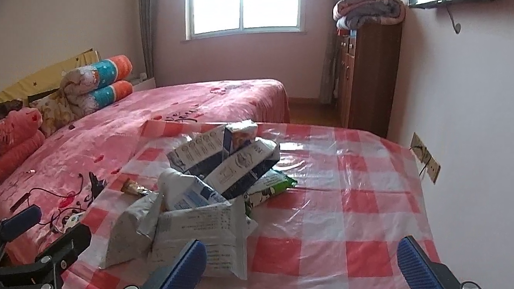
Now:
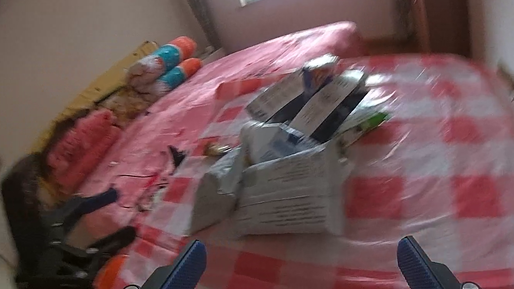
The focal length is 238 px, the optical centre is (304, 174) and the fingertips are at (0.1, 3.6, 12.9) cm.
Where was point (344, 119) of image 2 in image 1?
[254, 182]
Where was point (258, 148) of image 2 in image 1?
[173, 196]
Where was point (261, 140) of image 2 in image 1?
[177, 189]
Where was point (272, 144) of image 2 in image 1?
[187, 194]
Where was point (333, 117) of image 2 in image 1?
[245, 179]
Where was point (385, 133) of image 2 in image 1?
[290, 199]
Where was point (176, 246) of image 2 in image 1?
[90, 275]
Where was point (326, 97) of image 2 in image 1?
[241, 159]
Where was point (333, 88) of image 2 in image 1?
[249, 152]
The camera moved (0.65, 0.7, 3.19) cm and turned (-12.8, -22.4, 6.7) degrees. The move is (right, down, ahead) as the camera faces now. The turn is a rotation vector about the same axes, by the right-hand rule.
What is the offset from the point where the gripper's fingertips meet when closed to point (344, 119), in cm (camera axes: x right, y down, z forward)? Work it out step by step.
Match in image 1: (254, 182)
Lens distortion: small
Corrected for the turn = (254, 182) rotated by (12.8, 22.4, -6.7) degrees = (346, 128)
Shift in y = 128 - 119 = 9 px, too small to triangulate
Estimated depth ~ 31.3 cm
Right of the camera ~ 5.5 cm
Down from the camera ~ -7.4 cm
From the fingertips = (right, down, depth) - fingertips = (5.5, -7.4, 31.3) - (0.1, 3.6, 12.9) = (5.4, -11.0, 18.4) cm
Between the fingers? no
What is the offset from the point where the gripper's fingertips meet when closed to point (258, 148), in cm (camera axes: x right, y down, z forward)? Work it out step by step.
Match in image 1: (173, 196)
Lens distortion: too large to triangulate
Estimated depth ~ 30.5 cm
Right of the camera = (x - centre x) * depth / focal length = (258 - 304) * 30.5 / 238 = -5.9 cm
Down from the camera = (y - centre y) * depth / focal length = (148 - 174) * 30.5 / 238 = -3.3 cm
From the fingertips = (right, down, depth) - fingertips = (-5.9, -3.3, 30.5) - (0.1, 3.6, 12.9) = (-6.0, -6.9, 17.6) cm
Between the fingers? no
